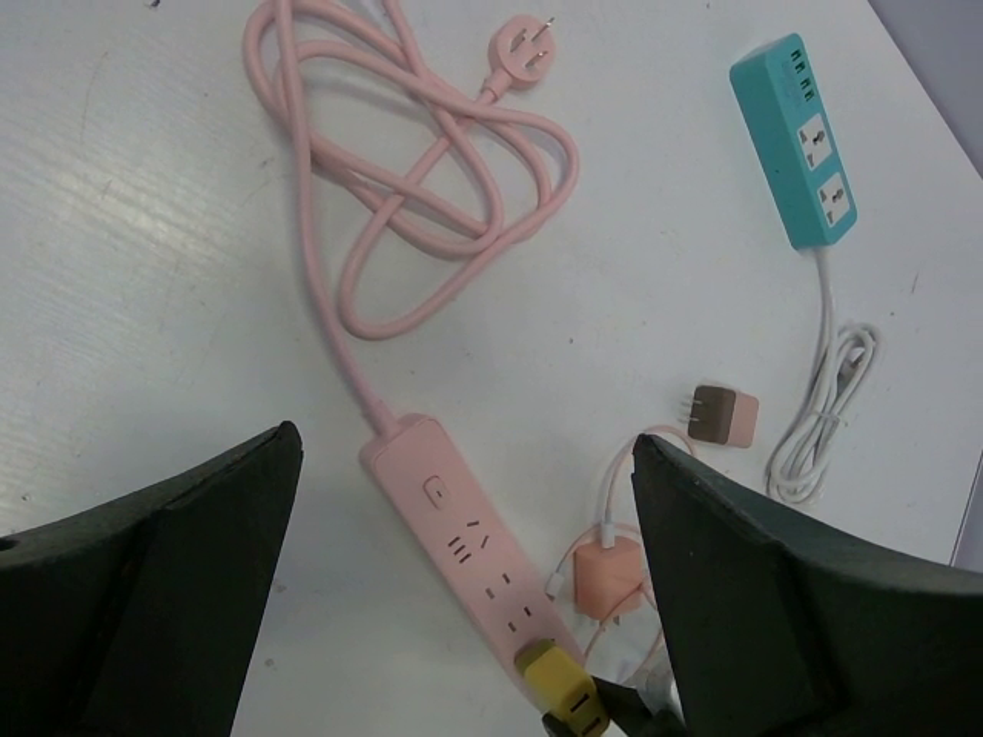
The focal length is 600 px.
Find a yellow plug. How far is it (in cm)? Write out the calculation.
Location: (561, 684)
Opposite edges: (545, 709), (584, 669)
Size in pixels = sqrt((584 - 545)^2 + (709 - 669)^2) = 56 px
Actual size: about 2.9 cm
Depth = focal length * actual size / size in pixels = 600 * 2.9 / 56 = 31.1 cm
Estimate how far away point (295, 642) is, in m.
0.32
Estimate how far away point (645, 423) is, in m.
0.43
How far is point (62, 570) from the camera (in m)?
0.07
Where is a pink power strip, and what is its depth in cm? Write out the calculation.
Location: (418, 467)
Opposite edges: (442, 573), (506, 530)
Size in pixels = sqrt((506 - 442)^2 + (573 - 530)^2) = 77 px
Actual size: about 4.3 cm
Depth = focal length * actual size / size in pixels = 600 * 4.3 / 77 = 33.5 cm
